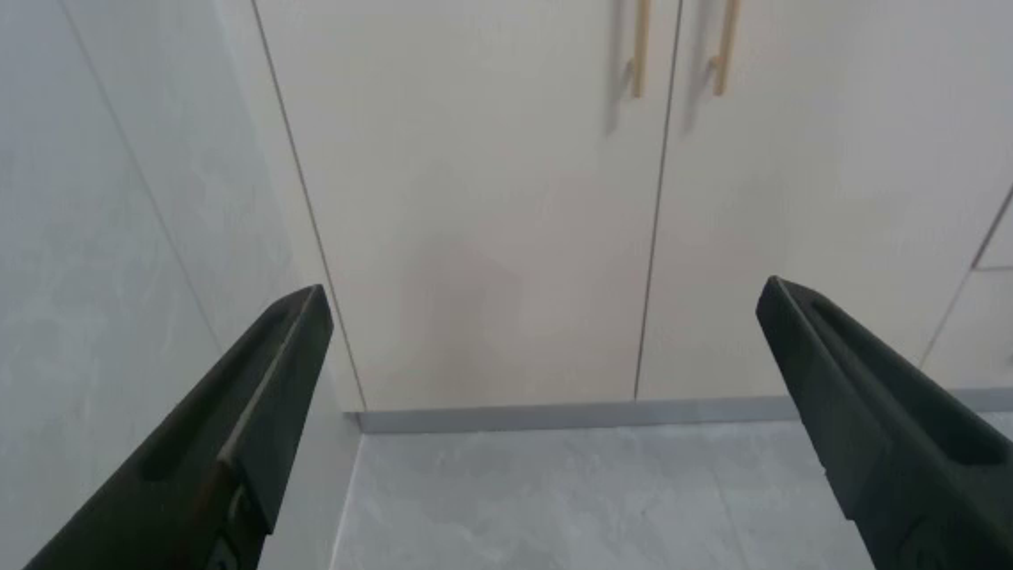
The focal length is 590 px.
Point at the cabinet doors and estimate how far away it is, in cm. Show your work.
Position in the image: (470, 178)
Opposite edges: (311, 205), (654, 205)
Size in the image = 654 - 311 = 343 px
Physical size ≈ 35.7 cm
Depth = focal length × physical size / size in the image = 590 × 35.7 / 343 = 61.4 cm
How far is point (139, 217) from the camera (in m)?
0.412
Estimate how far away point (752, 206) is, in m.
0.618
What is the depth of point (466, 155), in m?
0.577
